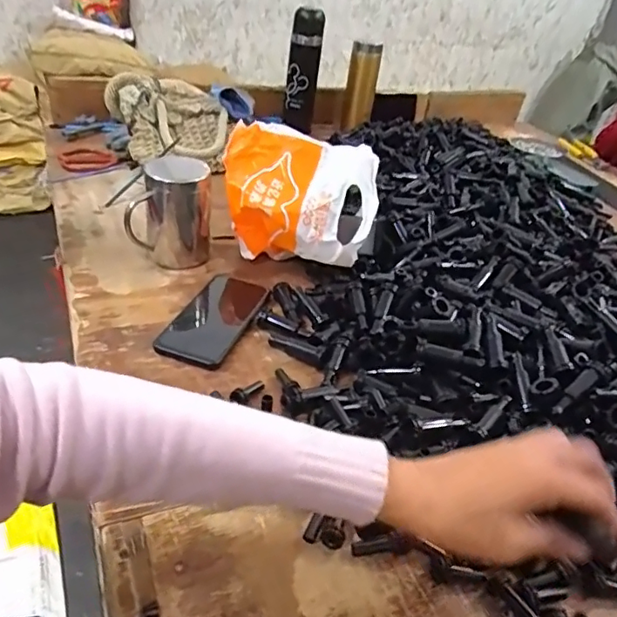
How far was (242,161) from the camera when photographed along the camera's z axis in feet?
2.203

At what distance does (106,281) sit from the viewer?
668mm

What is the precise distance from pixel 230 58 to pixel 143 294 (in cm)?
213.9

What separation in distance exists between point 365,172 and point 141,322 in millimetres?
313

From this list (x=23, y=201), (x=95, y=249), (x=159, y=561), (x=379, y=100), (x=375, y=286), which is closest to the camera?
(x=159, y=561)

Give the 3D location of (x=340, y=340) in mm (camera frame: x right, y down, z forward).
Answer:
(33, 34, 589)

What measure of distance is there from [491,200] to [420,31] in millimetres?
2152

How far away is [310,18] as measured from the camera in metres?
1.041

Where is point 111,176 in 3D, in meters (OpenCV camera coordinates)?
(-0.317, -0.212, 0.888)

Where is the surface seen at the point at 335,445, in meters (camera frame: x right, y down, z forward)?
(0.017, 0.083, 0.334)

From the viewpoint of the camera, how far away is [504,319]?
0.592 metres

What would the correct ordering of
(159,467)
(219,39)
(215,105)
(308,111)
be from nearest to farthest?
(159,467), (215,105), (308,111), (219,39)

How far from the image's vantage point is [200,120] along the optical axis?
100.1cm

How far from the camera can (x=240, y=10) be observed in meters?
2.346

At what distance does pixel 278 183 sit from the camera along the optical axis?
0.676 meters

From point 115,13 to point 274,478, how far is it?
2552mm

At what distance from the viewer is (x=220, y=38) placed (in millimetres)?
2402

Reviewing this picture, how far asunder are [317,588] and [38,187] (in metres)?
2.109

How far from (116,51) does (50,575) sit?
1.905m

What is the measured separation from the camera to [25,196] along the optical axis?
2.112 metres

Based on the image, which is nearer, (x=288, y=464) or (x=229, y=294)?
(x=288, y=464)

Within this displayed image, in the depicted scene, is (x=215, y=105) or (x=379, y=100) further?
(x=379, y=100)

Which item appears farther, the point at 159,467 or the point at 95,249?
the point at 95,249
